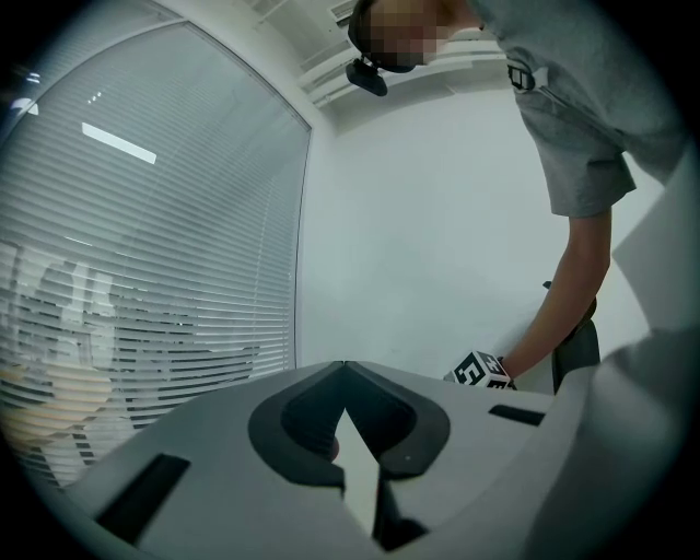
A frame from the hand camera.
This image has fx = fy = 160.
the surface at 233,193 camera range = 45.4 centimeters
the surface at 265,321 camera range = 53.9 centimeters
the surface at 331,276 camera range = 79.1 centimeters
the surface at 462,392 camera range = 5.9 centimeters
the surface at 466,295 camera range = 55.3 centimeters
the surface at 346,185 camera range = 81.6 centimeters
